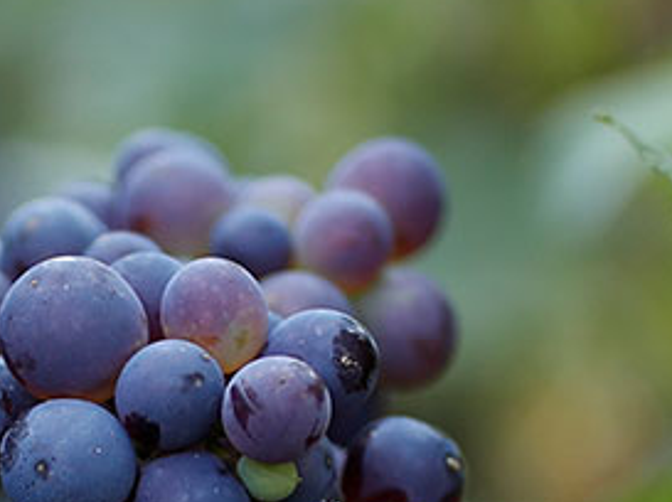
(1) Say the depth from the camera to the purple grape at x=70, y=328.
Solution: 32.5cm
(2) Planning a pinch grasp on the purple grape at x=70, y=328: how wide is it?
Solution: 1.6cm
